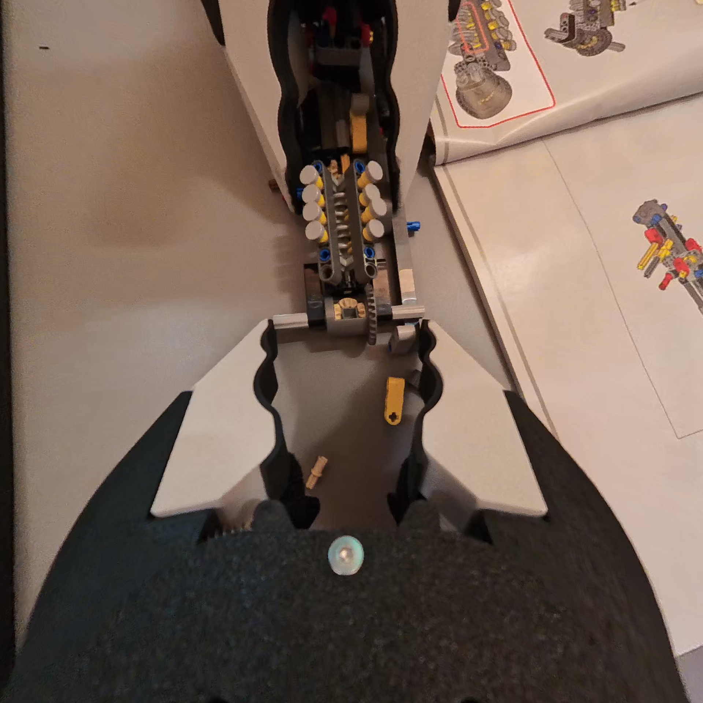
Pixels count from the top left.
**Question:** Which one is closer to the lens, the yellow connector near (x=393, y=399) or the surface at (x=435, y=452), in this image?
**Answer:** The surface at (x=435, y=452) is the nearer one.

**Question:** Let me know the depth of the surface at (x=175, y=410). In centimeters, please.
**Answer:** 8.3 centimeters.

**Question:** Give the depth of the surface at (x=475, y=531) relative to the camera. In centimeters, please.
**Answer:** Maybe 6.4 centimeters.

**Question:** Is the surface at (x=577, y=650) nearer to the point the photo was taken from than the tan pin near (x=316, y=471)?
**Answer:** yes

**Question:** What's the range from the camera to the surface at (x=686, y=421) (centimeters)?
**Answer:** Roughly 15.0 centimeters.

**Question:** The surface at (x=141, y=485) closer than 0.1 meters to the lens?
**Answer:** yes

